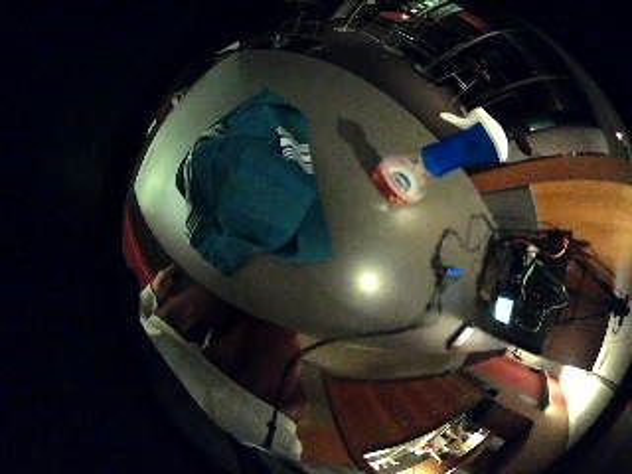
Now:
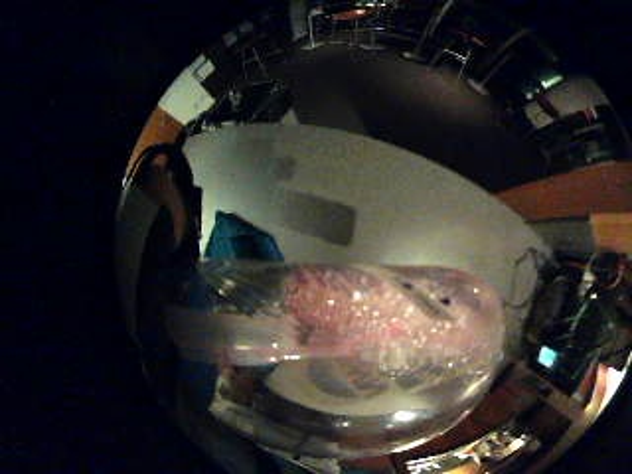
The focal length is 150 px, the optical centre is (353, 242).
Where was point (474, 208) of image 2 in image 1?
hidden
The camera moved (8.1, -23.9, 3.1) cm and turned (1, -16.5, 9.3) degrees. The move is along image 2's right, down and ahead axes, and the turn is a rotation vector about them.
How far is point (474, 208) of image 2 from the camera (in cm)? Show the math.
Match in image 1: hidden, so can't triangulate
Depth ≈ 26.8 cm
